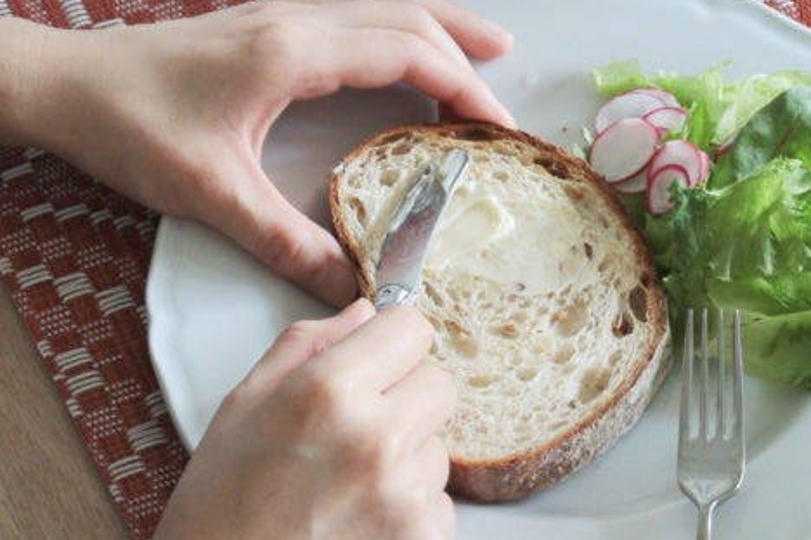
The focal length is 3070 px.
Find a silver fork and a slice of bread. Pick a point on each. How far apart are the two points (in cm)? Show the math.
Silver fork: pixel (702, 487), depth ≈ 88.5 cm
Slice of bread: pixel (517, 298), depth ≈ 91.8 cm
Gap across the image ≈ 7.8 cm
Depth gap = 91.8 - 88.5 = 3.3 cm
Distance = √(gap across the image² + depth gap²) = √(7.8² + 3.3²) = 8.5 cm
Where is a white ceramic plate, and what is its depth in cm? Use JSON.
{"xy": [635, 487], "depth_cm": 90.0}
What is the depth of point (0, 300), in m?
0.955
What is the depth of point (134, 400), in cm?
92.9
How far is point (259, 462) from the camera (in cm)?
84.4
